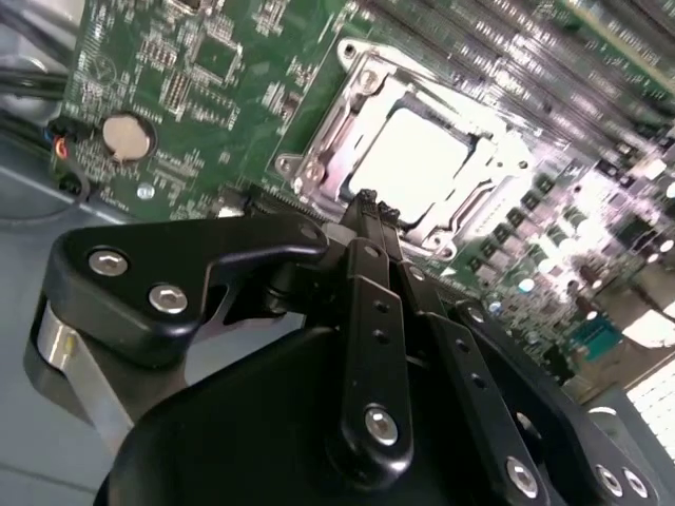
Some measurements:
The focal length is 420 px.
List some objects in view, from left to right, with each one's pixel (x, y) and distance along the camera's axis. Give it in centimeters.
black cable: [17, 90], 18.5 cm
black cable: [26, 143], 20.2 cm
black cable: [26, 128], 20.0 cm
black cable: [27, 83], 18.4 cm
black cable: [30, 36], 17.9 cm
black cable: [31, 76], 18.3 cm
black cable: [71, 161], 17.3 cm
green motherboard: [223, 89], 17.6 cm

